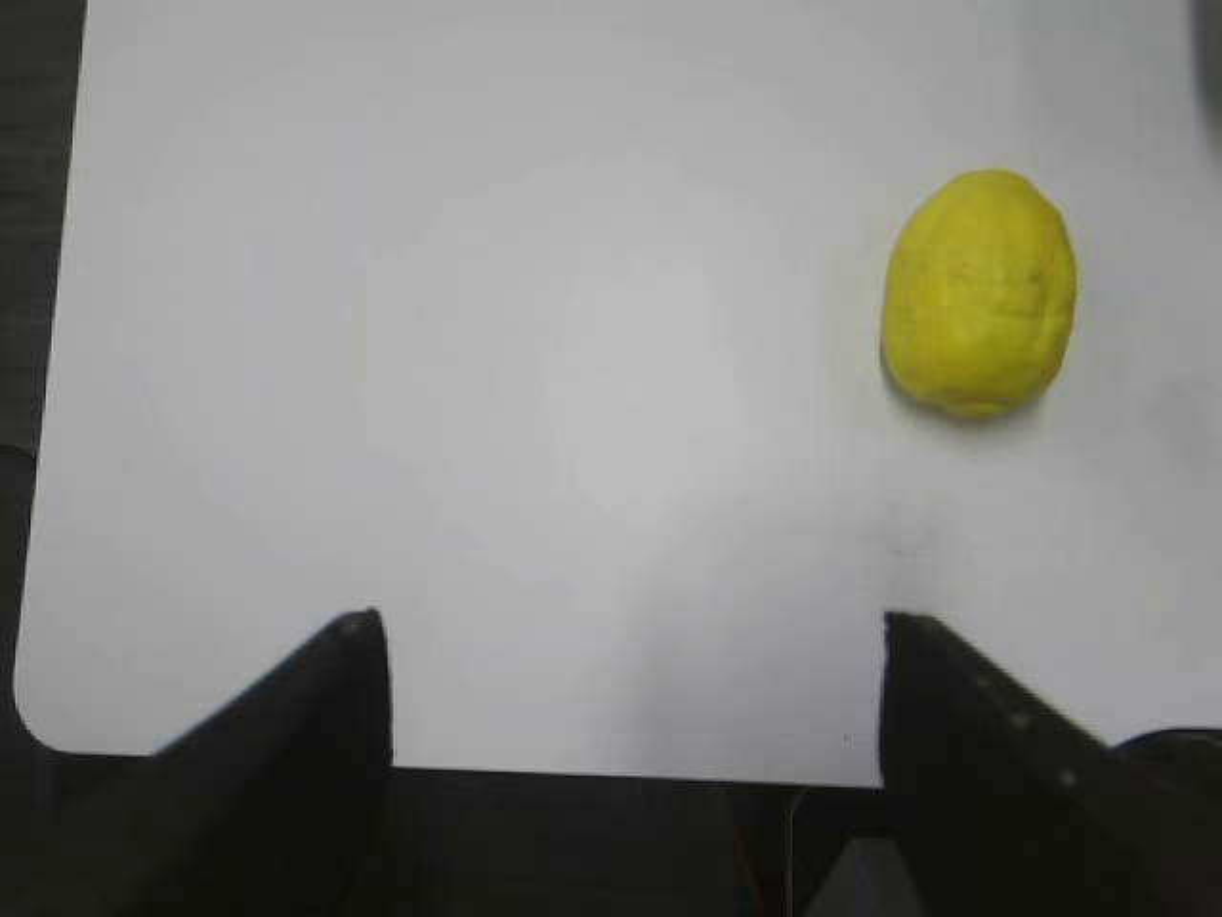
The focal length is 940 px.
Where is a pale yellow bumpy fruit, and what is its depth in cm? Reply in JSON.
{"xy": [982, 276], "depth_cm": 27.8}
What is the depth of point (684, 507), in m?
0.344
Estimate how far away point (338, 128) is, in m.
0.392
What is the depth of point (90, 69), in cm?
41.5
